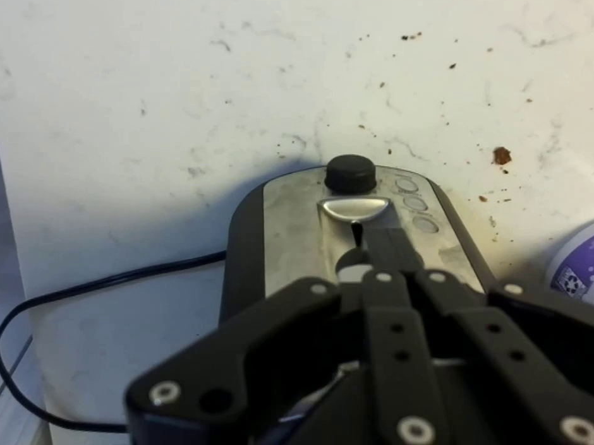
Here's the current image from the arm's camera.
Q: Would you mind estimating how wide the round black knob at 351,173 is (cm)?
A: ~2.8 cm.
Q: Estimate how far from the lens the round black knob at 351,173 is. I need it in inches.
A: ~9.9 in.
